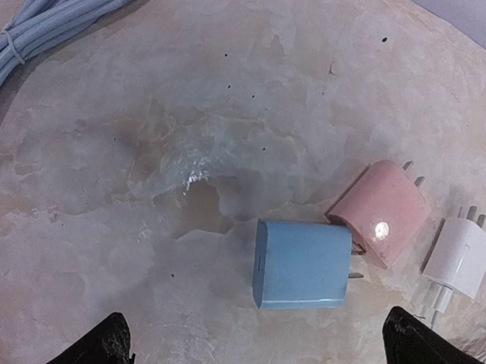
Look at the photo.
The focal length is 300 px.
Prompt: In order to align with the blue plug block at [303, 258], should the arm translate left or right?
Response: right

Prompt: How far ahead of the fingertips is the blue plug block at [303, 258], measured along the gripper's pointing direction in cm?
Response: 4.1 centimetres

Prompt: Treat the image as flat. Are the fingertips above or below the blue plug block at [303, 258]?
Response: below

